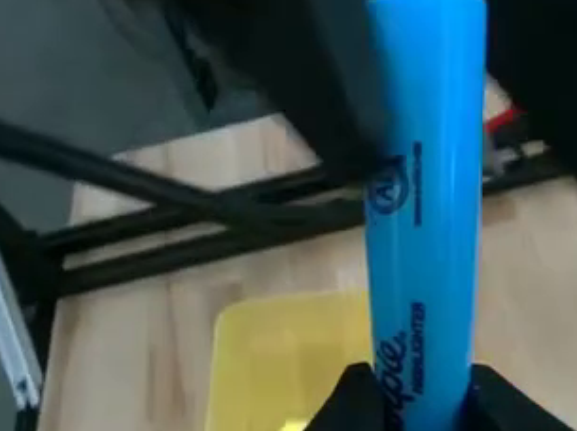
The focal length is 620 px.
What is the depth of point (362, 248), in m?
0.567
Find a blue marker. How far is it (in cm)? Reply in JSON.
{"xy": [428, 23], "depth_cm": 7.8}
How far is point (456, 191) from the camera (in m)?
0.085
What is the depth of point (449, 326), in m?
0.090
